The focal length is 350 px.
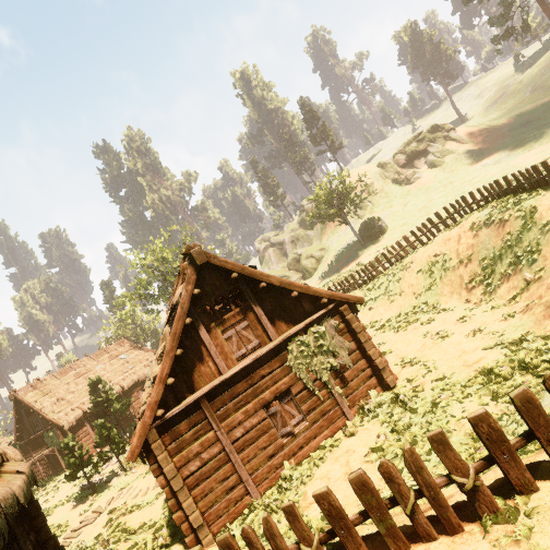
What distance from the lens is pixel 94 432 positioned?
96.2ft

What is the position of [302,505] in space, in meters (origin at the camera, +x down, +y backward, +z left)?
(6.07, -9.55, -0.70)

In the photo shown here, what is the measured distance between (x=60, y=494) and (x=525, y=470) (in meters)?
28.7

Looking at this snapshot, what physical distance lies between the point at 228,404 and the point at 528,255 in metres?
13.0

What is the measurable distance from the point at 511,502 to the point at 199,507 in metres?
8.49

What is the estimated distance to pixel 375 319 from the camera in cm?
2293

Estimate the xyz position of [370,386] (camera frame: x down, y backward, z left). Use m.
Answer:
(4.01, -13.05, -3.40)

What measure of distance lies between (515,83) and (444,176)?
133 feet

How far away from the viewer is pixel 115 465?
84.2 ft

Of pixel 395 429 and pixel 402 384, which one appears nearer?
pixel 395 429

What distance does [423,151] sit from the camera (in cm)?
5402

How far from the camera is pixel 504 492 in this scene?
5267mm

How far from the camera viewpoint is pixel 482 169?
136 feet

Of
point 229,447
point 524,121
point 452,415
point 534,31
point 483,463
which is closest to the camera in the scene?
point 483,463

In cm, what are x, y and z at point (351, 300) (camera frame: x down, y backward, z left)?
(93, -1330, -283)

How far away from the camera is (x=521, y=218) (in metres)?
16.0

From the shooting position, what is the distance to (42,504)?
22778 millimetres

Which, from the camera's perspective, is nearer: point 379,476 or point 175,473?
point 379,476

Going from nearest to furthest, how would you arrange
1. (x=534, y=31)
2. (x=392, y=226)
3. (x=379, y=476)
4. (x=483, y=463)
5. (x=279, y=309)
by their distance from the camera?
(x=483, y=463) → (x=379, y=476) → (x=279, y=309) → (x=392, y=226) → (x=534, y=31)

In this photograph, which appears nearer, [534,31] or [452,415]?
[452,415]

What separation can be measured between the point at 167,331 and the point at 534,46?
107 metres

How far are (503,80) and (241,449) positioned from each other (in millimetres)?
96112

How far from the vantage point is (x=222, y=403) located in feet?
36.9
